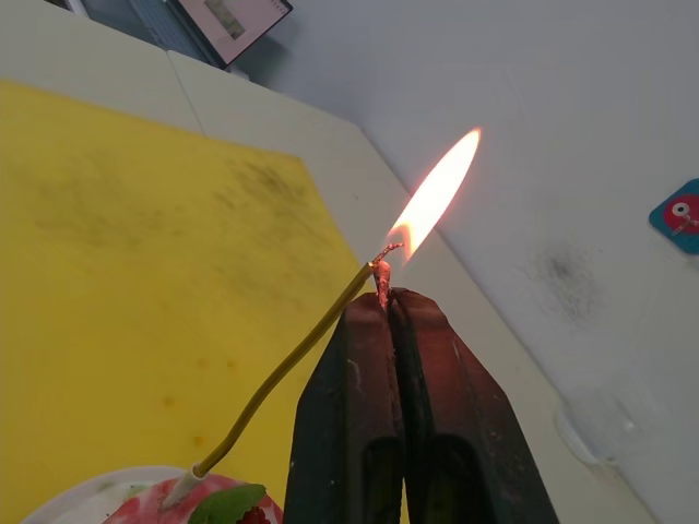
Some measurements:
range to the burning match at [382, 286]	9.4 cm
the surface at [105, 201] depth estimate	30.5 cm
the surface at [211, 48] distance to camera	109.2 cm
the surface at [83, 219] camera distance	28.2 cm
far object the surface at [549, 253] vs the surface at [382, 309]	The surface at [549, 253]
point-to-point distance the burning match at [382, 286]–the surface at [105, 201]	28.2 cm
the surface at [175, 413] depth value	23.0 cm
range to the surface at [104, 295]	25.4 cm
